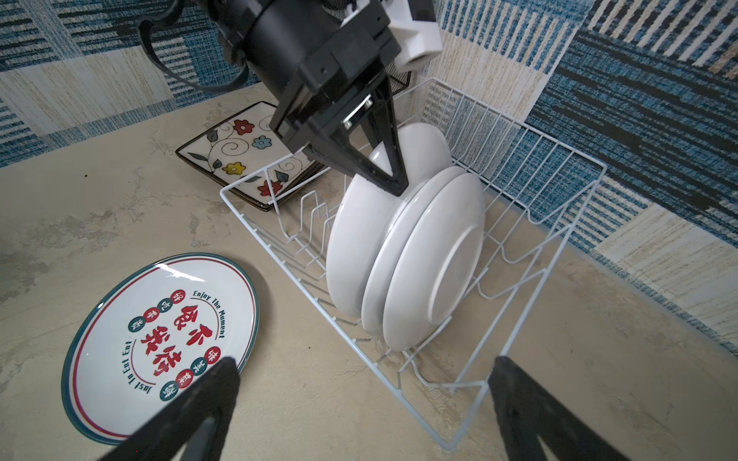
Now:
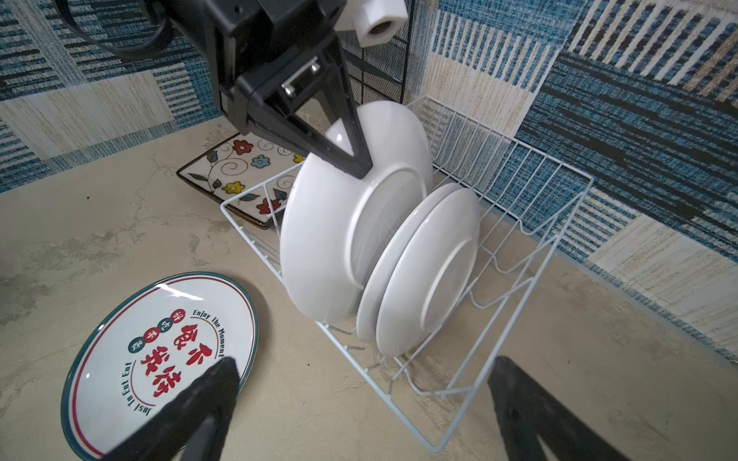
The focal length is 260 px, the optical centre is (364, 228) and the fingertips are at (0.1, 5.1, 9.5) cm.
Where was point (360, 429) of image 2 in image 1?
[360, 412]
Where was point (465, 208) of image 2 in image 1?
[470, 196]
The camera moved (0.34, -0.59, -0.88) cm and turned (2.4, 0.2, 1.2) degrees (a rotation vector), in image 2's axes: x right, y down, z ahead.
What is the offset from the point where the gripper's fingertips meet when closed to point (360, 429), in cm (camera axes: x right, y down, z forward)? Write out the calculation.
In image 1: (360, 412)
Lens distortion: small
Corrected for the turn = (360, 412) rotated by (-2.4, -0.2, -1.2) degrees = (363, 429)
Parallax in x = 363 - 360 = 3 px, too small to triangulate
Depth ~ 29.9 cm
Right of the camera ~ -0.5 cm
Down from the camera ~ 21.6 cm
Offset = (right, down, depth) - fingertips = (-0.5, 21.6, 29.9) - (0.1, 5.1, 9.5) = (-0.6, 16.5, 20.4) cm
Between the fingers? no
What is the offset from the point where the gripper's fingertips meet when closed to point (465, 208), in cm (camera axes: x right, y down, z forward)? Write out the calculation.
In image 1: (470, 196)
Lens distortion: small
Corrected for the turn = (470, 196) rotated by (-2.4, -0.2, -1.2) degrees = (468, 205)
Parallax in x = 468 - 465 = 3 px, too small to triangulate
Depth ~ 28.2 cm
Right of the camera ~ 11.0 cm
Down from the camera ~ -2.0 cm
Offset = (right, down, depth) - fingertips = (11.0, -2.0, 28.2) - (0.1, 5.1, 9.5) = (10.9, -7.1, 18.7) cm
Between the fingers? no
